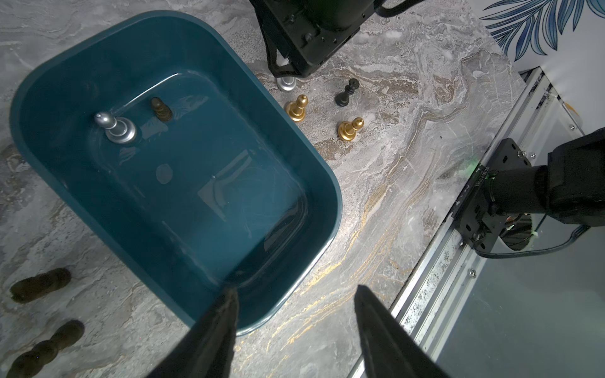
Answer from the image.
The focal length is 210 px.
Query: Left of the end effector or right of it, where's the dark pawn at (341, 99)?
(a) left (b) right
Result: b
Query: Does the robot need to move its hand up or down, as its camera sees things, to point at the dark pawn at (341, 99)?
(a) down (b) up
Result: b
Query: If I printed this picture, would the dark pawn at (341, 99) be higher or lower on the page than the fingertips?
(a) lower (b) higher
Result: b
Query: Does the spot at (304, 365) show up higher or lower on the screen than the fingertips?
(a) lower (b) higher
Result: a
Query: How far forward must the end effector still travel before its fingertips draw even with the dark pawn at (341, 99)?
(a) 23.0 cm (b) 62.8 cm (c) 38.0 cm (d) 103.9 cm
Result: a
